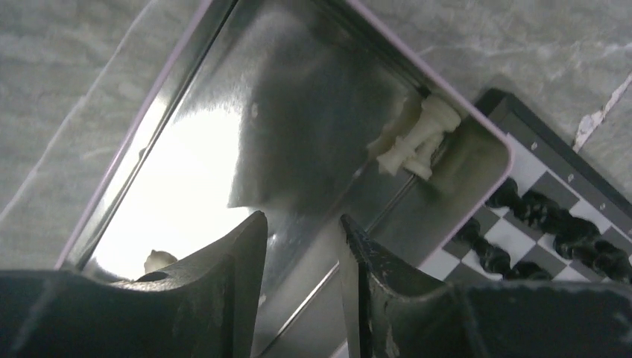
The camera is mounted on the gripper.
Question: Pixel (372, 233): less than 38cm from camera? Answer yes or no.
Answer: Yes

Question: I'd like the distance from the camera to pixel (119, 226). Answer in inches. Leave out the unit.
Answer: 6.2

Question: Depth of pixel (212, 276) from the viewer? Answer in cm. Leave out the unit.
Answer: 8.1

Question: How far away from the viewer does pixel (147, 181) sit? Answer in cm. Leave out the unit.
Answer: 15.1

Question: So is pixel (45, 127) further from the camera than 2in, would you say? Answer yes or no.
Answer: Yes

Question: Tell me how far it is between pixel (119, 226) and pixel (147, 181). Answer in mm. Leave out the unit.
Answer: 29

